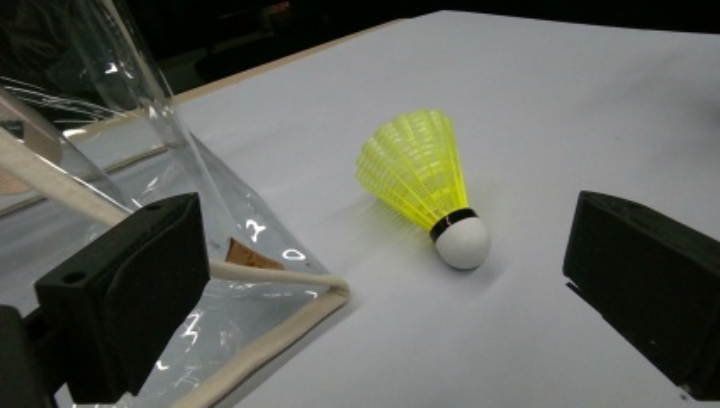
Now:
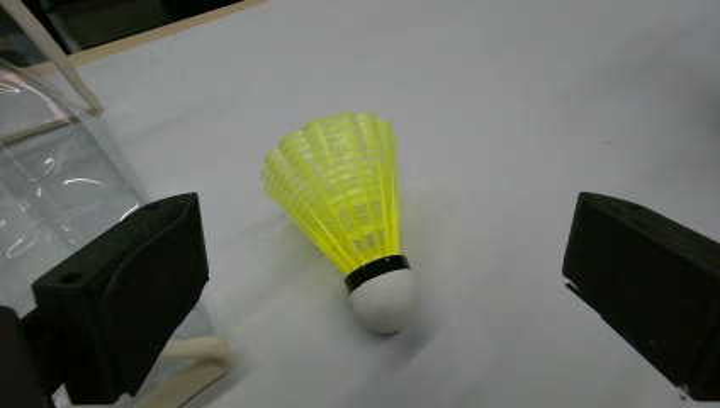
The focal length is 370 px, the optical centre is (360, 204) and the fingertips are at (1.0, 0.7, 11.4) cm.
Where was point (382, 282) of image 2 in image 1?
[460, 227]
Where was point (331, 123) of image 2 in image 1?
[413, 116]
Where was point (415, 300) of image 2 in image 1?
[487, 240]
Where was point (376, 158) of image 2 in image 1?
[446, 142]
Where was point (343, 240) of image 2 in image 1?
[428, 199]
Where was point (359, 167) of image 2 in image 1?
[436, 146]
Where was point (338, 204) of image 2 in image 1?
[423, 173]
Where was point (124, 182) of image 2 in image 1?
[228, 187]
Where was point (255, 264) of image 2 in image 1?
[349, 234]
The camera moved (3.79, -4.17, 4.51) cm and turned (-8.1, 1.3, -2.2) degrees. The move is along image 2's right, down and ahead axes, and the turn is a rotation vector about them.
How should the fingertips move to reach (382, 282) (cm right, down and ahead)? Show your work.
Match in image 1: (460, 227)
Lens distortion: small
With the camera's turn undone = (460, 227) rotated by (8.1, -1.3, 2.2) degrees = (451, 178)
Parallax in y = 178 - 282 = -104 px
Pixels from centre = 178 - 204 = -26 px
Depth = (focal length · move down - pixels from centre · move ahead) / parallax = (370 · (-4.17) - (-26) · 4.51) / (-104) = (-1542.9 - (-117.26)) / (-104) = -1425.64 / (-104) = 13.7 cm
Right of the camera = (x - centre x) · depth / focal length = (382 - 360) · 13.7 / 370 = 0.8 cm
Down from the camera = (y - centre y) · depth / focal length = (282 - 204) · 13.7 / 370 = 2.9 cm
From the fingertips = (right, down, depth) - fingertips = (0.8, 2.9, 13.7) - (1.0, 0.7, 11.4) = (-0.2, 2.2, 2.3) cm
If I closed now, would that point be between the fingertips? no
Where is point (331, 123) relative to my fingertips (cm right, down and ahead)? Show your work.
Match in image 1: (413, 116)
Lens distortion: small
With the camera's turn undone = (413, 116) rotated by (8.1, -1.3, 2.2) degrees = (411, 61)
Parallax in x = 411 - 331 = 80 px
Pixels from centre = 411 - 360 = 51 px
Depth = (focal length · move right - pixels from centre · move ahead) / parallax = (370 · 3.79 - 51 · 4.51) / 80 = (1402.3 - 230.01) / 80 = 1172.29 / 80 = 14.7 cm
Right of the camera = (x - centre x) · depth / focal length = (331 - 360) · 14.7 / 370 = -1.2 cm
Down from the camera = (y - centre y) · depth / focal length = (123 - 204) · 14.7 / 370 = -3.2 cm
From the fingertips = (right, down, depth) - fingertips = (-1.2, -3.2, 14.7) - (1.0, 0.7, 11.4) = (-2.2, -3.9, 3.3) cm
If I closed now, would that point be between the fingertips? no
